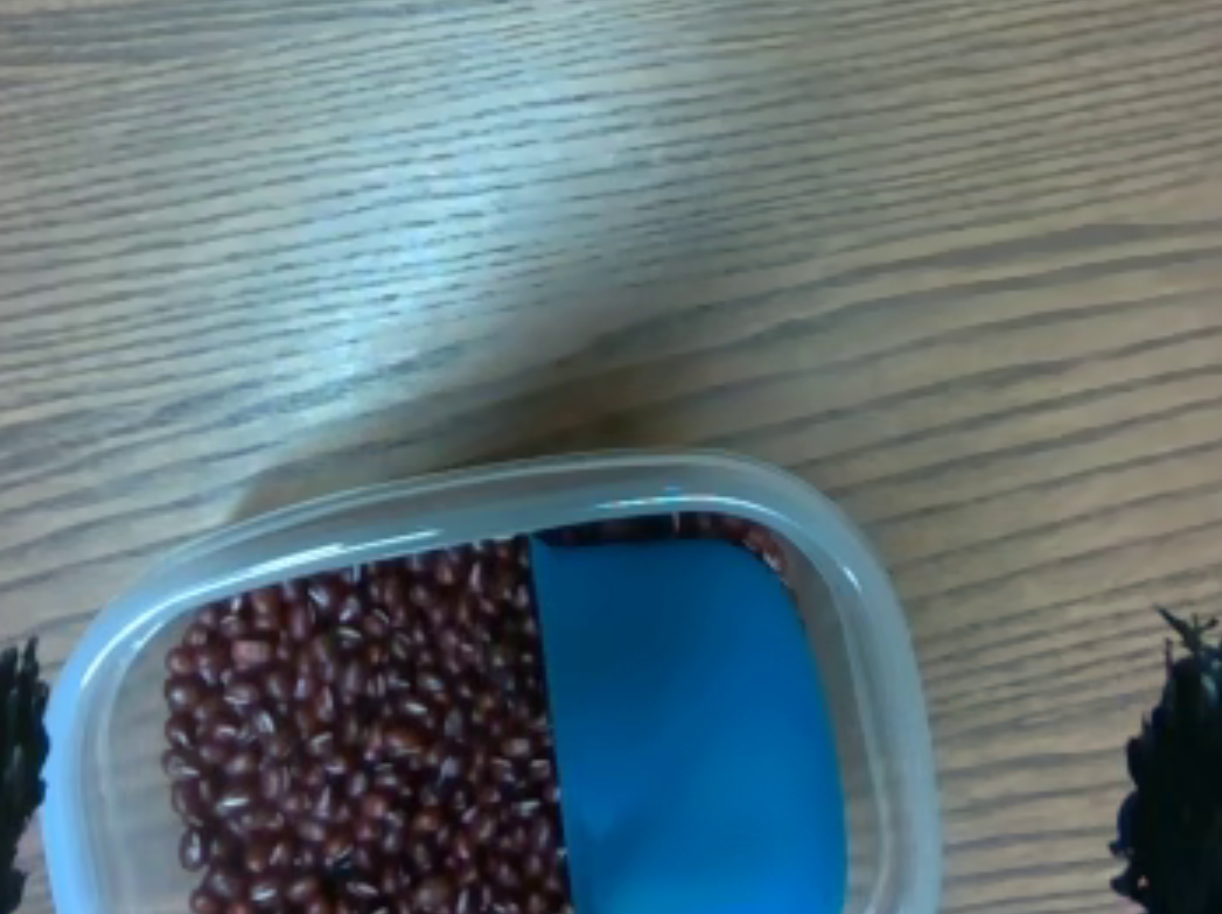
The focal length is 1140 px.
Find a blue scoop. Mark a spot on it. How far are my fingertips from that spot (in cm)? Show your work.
Where the fingertips would meet: at (600, 712), depth ≈ 9.5 cm
Blue scoop: at (702, 807), depth ≈ 18.7 cm
Ahead = object depth − fingertip depth = 18.7 − 9.5 = 9.2 cm
Right of the fingertips ≈ 1.7 cm
Down from the fingertips ≈ 5.0 cm
Total distance = √(ahead² + right² + down²) = √(9.2² + 1.7² + 5.0²) = 10.6 cm
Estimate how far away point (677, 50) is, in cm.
27.4
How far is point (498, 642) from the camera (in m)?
0.241
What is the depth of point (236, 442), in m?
0.271
